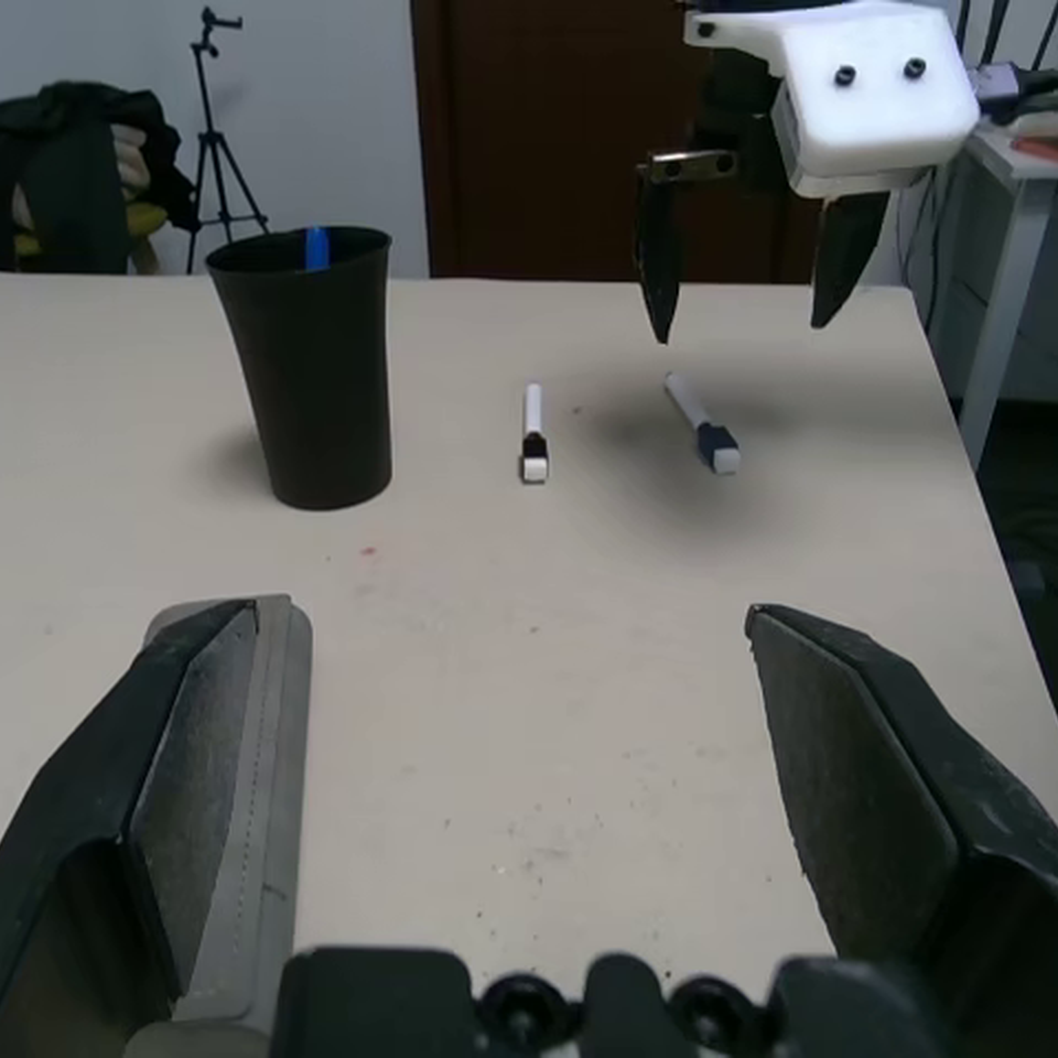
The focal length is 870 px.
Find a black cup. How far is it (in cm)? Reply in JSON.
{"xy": [309, 329], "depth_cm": 36.0}
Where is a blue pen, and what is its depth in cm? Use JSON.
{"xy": [318, 243], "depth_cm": 40.8}
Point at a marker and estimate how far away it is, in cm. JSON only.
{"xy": [719, 450], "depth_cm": 40.9}
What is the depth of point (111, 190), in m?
1.60
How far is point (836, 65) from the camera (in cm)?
26.5
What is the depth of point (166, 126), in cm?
172.7
